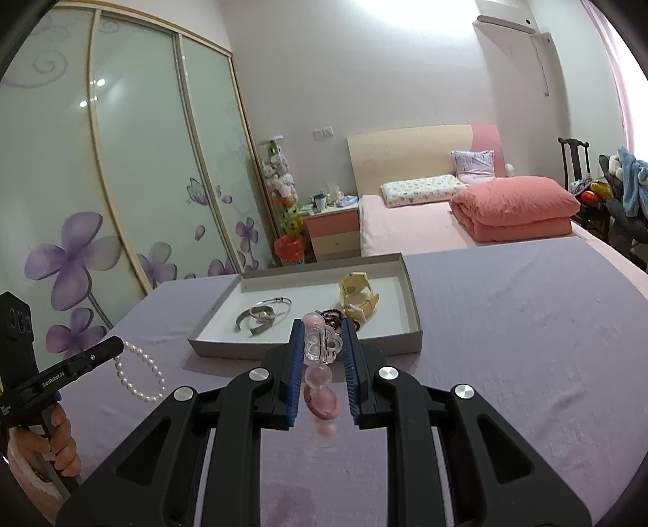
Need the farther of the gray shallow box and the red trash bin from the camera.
The red trash bin
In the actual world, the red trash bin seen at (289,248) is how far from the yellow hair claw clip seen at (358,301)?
174.6 cm
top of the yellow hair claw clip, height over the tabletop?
3.5 cm
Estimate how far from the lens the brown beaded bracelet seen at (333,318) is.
35.2 cm
